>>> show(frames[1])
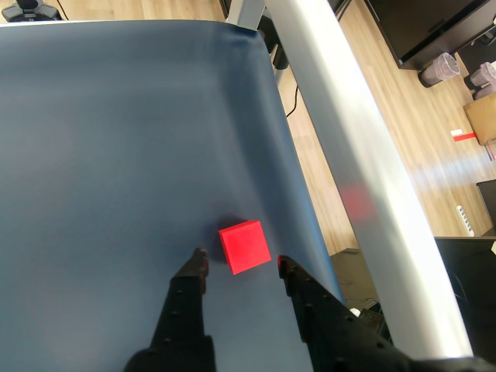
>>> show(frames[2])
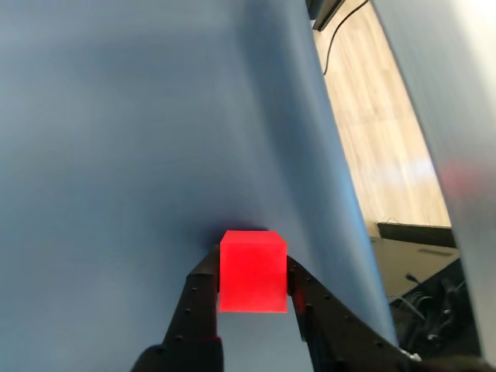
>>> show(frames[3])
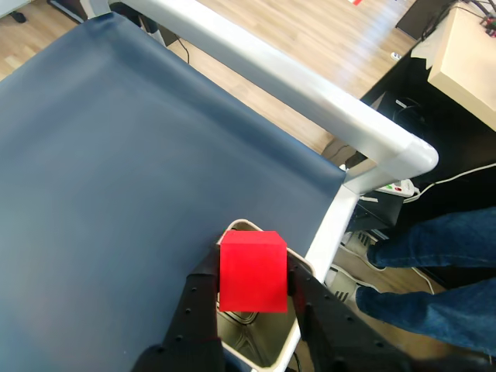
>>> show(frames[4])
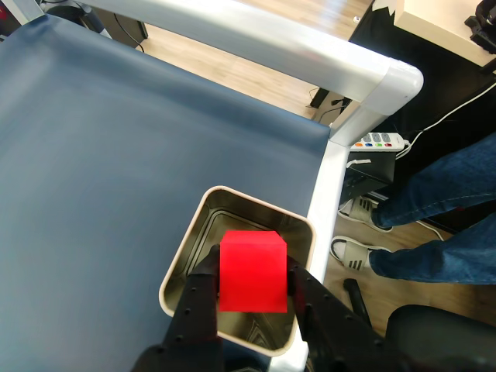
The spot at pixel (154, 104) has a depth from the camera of 21.9 cm.
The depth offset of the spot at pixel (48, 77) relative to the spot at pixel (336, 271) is -57.5 cm.
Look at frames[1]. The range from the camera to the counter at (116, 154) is 17.2 cm.
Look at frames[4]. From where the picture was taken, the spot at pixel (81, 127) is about 20.7 cm away.
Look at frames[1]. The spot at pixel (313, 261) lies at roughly 20.0 cm from the camera.
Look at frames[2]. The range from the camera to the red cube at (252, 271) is 10.4 cm.
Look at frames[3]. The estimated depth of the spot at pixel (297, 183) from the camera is 24.8 cm.
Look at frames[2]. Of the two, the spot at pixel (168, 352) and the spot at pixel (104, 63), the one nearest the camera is the spot at pixel (168, 352).
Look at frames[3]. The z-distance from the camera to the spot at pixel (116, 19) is 25.3 cm.
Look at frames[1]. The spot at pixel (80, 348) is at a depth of 14.5 cm.
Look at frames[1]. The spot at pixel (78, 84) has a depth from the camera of 17.0 cm.
